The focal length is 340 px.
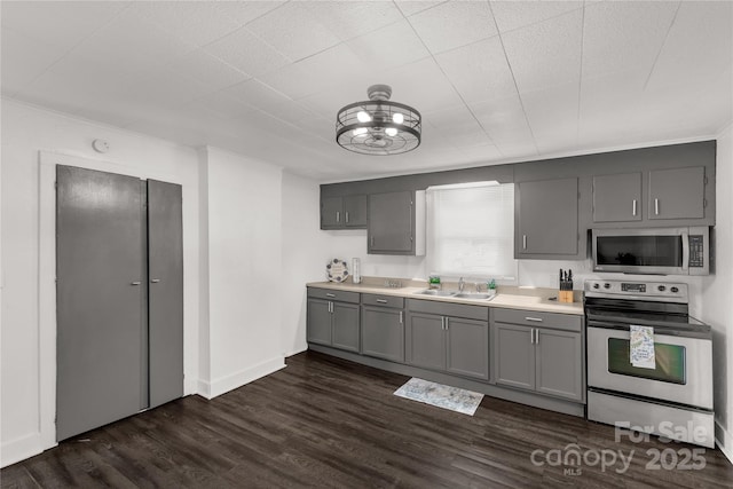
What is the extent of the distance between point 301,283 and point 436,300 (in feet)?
6.40

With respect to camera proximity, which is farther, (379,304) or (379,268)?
(379,268)

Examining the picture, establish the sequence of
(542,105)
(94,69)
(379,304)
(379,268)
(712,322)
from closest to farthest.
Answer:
(94,69), (542,105), (712,322), (379,304), (379,268)

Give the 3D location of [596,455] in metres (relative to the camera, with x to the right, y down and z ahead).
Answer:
(1.64, 1.50, 2.41)

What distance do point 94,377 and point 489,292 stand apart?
3803 millimetres

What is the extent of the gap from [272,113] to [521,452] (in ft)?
9.85

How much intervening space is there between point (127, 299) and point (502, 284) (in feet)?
12.2

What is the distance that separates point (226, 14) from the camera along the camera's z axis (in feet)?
4.45

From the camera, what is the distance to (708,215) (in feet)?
8.96

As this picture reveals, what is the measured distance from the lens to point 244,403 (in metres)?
3.16

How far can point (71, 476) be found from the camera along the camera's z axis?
7.04 feet

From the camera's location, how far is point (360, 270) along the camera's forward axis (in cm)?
491

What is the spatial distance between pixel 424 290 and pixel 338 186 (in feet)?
6.18

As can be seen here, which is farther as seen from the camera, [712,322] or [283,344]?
[283,344]

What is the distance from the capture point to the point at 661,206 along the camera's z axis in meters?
2.90

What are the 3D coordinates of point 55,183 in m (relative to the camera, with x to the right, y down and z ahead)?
(-2.25, -0.44, 2.44)

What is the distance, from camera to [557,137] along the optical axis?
9.38 ft

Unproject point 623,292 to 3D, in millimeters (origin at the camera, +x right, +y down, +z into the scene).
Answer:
(2357, 441, 3102)

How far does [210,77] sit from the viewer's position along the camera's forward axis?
6.14 feet

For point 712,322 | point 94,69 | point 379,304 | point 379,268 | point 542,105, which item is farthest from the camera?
point 379,268

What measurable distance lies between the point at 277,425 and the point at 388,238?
246 centimetres

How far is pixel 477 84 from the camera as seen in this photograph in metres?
1.92

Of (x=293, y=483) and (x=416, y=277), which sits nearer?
(x=293, y=483)
